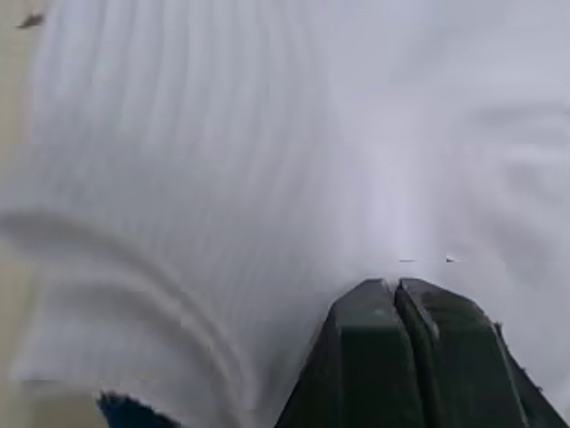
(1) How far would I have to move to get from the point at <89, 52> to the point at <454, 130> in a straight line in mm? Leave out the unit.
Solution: 54
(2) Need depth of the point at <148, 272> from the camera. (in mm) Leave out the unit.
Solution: 87
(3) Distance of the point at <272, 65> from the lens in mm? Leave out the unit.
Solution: 105
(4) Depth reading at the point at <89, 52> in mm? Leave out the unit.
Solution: 104
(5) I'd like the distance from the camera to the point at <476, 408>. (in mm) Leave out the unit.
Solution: 62
